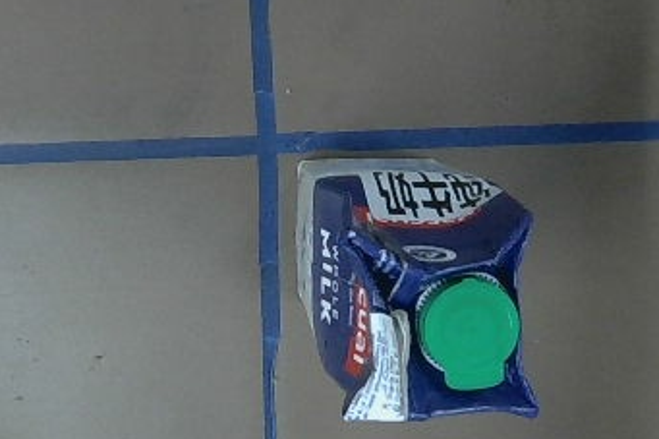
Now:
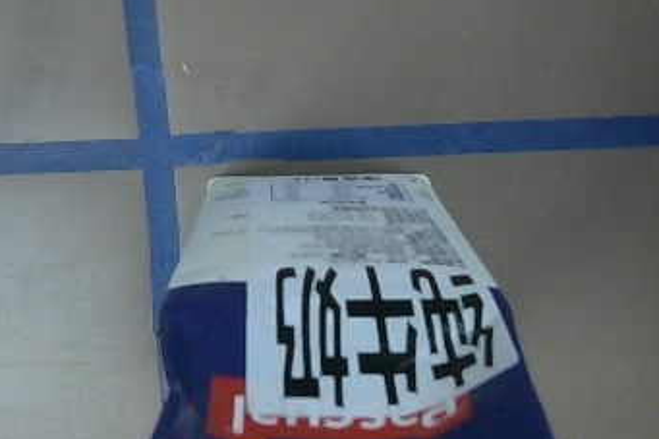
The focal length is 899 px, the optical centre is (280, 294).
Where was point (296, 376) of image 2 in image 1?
[393, 207]
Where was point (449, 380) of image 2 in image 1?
[468, 206]
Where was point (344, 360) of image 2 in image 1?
[415, 202]
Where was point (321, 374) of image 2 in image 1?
[405, 207]
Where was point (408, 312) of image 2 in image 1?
[444, 186]
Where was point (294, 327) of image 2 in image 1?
[388, 191]
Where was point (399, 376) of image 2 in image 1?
[443, 208]
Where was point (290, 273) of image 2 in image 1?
[380, 173]
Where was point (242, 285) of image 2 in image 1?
[357, 176]
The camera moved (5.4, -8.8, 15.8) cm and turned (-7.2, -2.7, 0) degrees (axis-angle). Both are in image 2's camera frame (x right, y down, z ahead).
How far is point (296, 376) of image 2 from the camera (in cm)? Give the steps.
Match in image 1: (393, 207)
Lens distortion: small
With the camera's turn undone = (393, 207) rotated by (7.2, 2.7, 0) degrees = (439, 90)
Shift in y = 90 - 376 = -286 px
Pixels from centre = 90 - 294 = -204 px
Depth = (focal length · move down - pixels from centre · move ahead) / shift = (899 · (-8.8) - (-204) · 15.8) / (-286) = (-7911.2 - (-3223.2)) / (-286) = -4688 / (-286) = 16.4 cm
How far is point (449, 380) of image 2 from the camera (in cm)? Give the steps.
Match in image 1: (468, 206)
Lens distortion: small
With the camera's turn undone = (468, 206) rotated by (7.2, 2.7, 0) degrees = (517, 88)
Shift in y = 88 - 380 = -292 px
Pixels from centre = 88 - 294 = -206 px
Depth = (focal length · move down - pixels from centre · move ahead) / shift = (899 · (-8.8) - (-206) · 15.8) / (-292) = (-7911.2 - (-3254.8)) / (-292) = -4656.4 / (-292) = 15.9 cm
